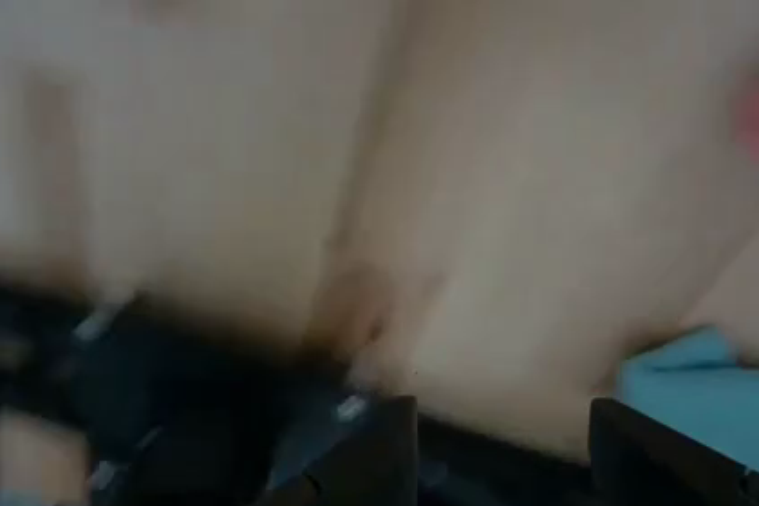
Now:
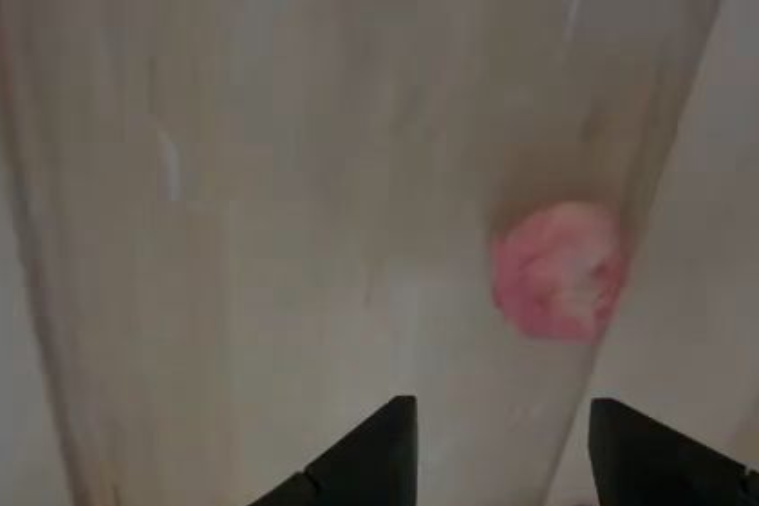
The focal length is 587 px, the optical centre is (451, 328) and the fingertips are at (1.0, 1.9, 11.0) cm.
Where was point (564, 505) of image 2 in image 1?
[700, 320]
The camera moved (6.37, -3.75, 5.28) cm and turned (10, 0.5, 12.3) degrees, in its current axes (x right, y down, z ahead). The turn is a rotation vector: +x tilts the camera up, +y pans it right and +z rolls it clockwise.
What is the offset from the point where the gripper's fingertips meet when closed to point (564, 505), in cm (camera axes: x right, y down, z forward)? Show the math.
Same point in image 1: (700, 320)
Lens distortion: small
With the camera's turn undone = (700, 320) rotated by (-10, -0.5, -12.3) degrees = (699, 369)
Parallax in y = 369 - 505 = -136 px
Pixels from centre = 369 - 328 = 41 px
Depth = (focal length × move down - pixels from centre × move ahead) / parallax = (587 × (-3.75) - 41 × 5.28) / (-136) = (-2201.25 - 216.48) / (-136) = -2417.73 / (-136) = 17.8 cm
Right of the camera = (x - centre x) × depth / focal length = (564 - 451) × 17.8 / 587 = 3.4 cm
Down from the camera = (y - centre y) × depth / focal length = (505 - 328) × 17.8 / 587 = 5.4 cm
From the fingertips = (right, down, depth) - fingertips = (3.4, 5.4, 17.8) - (1.0, 1.9, 11.0) = (2.4, 3.5, 6.8) cm
Between the fingers? no
